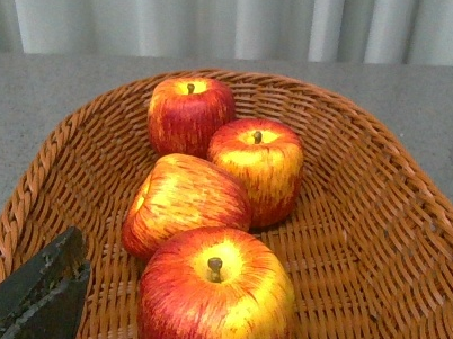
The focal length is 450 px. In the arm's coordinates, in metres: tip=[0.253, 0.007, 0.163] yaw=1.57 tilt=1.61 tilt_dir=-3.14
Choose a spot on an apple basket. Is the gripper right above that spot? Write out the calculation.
Apple basket: pixel (372, 255)
Spot straight below the gripper: below the image
Offset right in the image ≈ 0.086 m
Offset up in the image ≈ 0.130 m
Image right, in the arm's axes = (cos(yaw), sin(yaw)) = (cos(1.57), sin(1.57)) = (0.001, 1.000)
Image up, in the arm's axes = (-sin(yaw), cos(yaw)) = (-1.000, 0.001)
Move = offset right * image right + offset up * image up = 0.086 * (0.001, 1.000) + 0.130 * (-1.000, 0.001) = (-0.130, 0.086) m
New position = tip + move = (0.253, 0.007) + (-0.130, 0.086) = (0.123, 0.093) m
Length of the move = sqrt((-0.130)^2 + 0.086^2) = 0.156 m
Lined up (within 0.02 m)? 0.156 >= 0.02, so no
